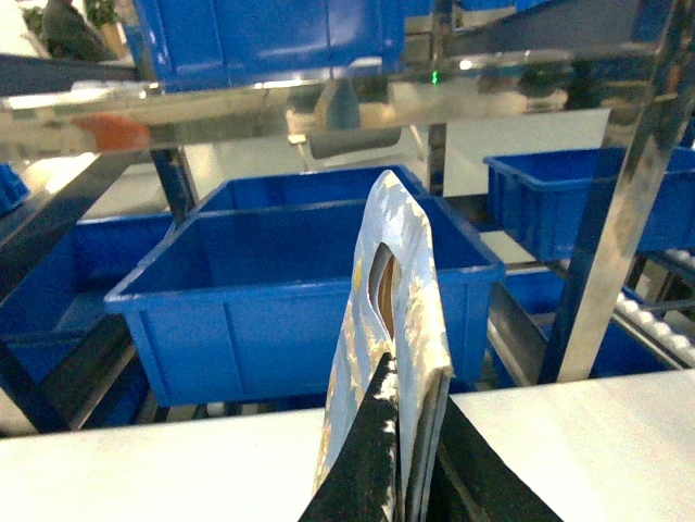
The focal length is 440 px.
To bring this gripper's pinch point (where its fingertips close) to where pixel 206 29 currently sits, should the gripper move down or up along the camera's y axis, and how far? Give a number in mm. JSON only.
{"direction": "up", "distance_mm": 314}

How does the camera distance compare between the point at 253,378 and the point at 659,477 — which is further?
the point at 253,378

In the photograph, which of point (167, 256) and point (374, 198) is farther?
point (167, 256)

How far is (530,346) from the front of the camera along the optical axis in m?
0.600

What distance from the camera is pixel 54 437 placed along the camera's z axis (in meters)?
0.480

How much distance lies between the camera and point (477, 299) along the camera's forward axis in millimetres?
520

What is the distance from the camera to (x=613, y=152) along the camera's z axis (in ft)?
1.155

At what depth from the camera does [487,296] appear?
52.0 centimetres

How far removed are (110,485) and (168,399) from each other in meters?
0.133

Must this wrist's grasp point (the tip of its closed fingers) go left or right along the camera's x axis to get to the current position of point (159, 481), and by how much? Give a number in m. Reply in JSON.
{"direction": "left", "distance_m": 0.208}

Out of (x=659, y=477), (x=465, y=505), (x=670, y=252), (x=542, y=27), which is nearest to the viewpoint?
(x=465, y=505)

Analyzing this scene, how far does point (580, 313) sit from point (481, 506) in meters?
0.430

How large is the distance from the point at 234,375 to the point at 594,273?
420mm

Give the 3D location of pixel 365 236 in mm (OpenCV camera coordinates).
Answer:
(2, -12, 152)

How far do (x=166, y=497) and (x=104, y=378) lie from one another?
0.321 m

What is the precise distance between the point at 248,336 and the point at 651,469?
436 mm

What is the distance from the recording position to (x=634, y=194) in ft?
1.180

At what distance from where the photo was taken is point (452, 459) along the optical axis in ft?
0.221

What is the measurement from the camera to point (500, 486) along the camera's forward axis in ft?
0.206

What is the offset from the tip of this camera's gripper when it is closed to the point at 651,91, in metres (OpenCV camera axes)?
(0.199, -0.150, 0.211)

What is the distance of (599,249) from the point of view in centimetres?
39.1

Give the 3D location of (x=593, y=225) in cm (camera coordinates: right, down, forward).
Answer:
(21.0, -4.0, 39.2)

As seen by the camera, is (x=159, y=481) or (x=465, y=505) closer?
(x=465, y=505)

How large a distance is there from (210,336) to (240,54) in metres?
0.350

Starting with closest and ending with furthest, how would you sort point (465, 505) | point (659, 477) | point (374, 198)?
point (465, 505), point (374, 198), point (659, 477)

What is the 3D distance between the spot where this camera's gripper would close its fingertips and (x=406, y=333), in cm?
2.2

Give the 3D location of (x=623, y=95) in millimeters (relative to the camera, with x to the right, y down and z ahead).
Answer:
(189, -125, 312)
